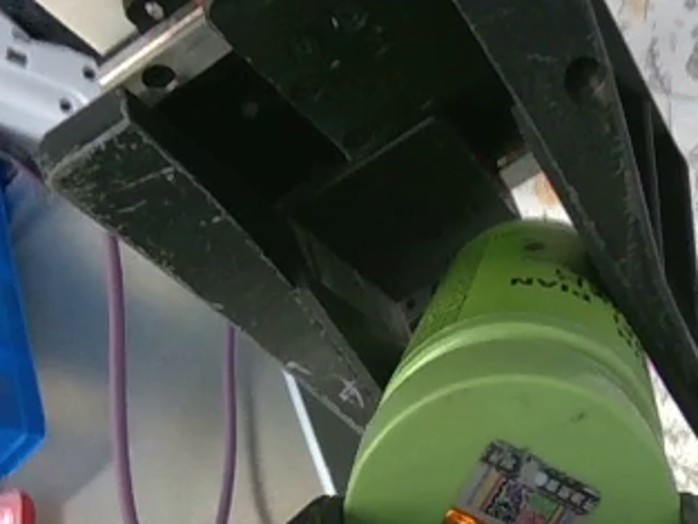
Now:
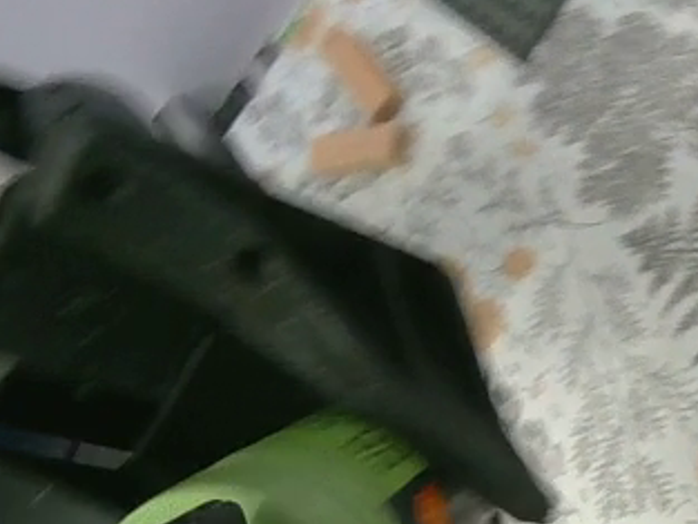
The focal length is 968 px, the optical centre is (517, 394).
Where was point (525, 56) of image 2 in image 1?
out of view
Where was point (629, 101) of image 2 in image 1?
out of view
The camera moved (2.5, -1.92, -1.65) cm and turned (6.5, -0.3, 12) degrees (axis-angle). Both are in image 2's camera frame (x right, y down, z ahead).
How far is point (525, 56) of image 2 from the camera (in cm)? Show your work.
In image 1: out of view, so can't triangulate
Estimated depth ~ 55.5 cm
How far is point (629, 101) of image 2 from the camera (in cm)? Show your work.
In image 1: out of view, so can't triangulate
Estimated depth ~ 50.9 cm
